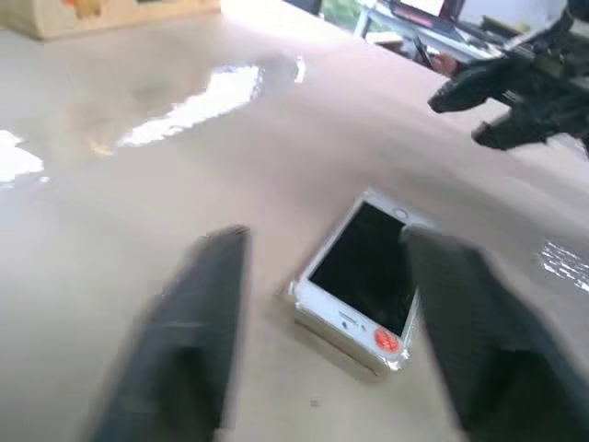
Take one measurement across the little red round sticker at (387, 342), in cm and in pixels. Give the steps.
Real size ~ 1.2 cm
Opposite edges: (374, 332), (397, 350)
Size in pixels = sqrt((397 - 374)**2 + (350 - 332)**2) = 29 px
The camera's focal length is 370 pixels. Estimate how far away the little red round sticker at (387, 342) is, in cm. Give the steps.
Depth = focal length * real size / size in pixels = 370 * 1.2 / 29 = 15.3 cm
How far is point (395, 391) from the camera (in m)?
0.14
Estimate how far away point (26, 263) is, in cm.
13.4
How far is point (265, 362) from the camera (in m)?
0.14
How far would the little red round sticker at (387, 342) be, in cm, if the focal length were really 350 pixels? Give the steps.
Depth = focal length * real size / size in pixels = 350 * 1.2 / 29 = 14.5 cm
